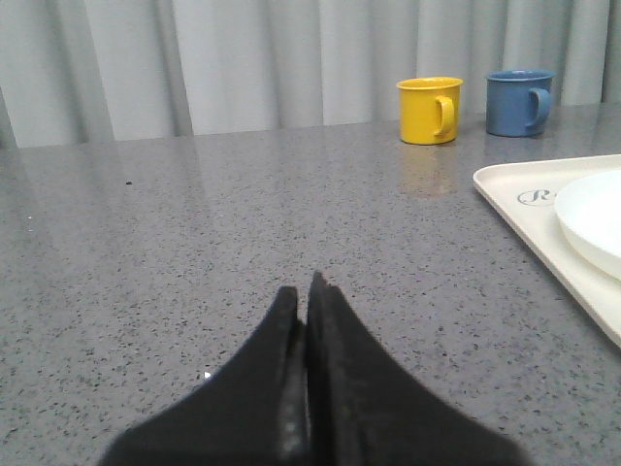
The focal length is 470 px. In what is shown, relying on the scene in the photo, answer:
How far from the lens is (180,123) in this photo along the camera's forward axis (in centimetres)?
72.3

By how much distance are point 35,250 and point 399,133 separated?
43.9 cm

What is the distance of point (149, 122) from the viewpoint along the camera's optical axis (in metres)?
0.70

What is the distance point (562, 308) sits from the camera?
254 millimetres

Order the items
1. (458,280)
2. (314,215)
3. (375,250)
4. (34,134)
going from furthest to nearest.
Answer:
(34,134)
(314,215)
(375,250)
(458,280)

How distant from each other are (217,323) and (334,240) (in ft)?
0.38

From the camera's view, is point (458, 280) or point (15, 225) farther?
point (15, 225)

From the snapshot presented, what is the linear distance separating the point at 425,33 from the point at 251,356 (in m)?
0.66

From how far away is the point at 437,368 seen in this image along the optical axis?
8.69 inches

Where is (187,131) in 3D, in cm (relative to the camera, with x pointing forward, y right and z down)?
(72.9, -18.9, -12.2)

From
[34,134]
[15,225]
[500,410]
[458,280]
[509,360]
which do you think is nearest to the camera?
[500,410]

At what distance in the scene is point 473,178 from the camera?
16.14 inches

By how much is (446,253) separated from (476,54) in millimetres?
470

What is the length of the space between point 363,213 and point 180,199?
18.5 centimetres

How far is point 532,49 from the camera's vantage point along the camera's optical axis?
0.67 meters

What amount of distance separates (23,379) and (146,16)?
541 mm

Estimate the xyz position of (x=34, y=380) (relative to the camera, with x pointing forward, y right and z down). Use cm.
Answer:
(23.9, -13.8, 8.4)

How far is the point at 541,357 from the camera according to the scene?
0.22m

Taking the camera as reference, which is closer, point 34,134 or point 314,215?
point 314,215

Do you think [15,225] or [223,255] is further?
[15,225]

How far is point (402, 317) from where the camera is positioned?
257 mm

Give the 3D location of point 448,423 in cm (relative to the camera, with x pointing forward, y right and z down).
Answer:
(6.3, 1.8, 2.8)

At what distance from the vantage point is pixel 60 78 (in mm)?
679
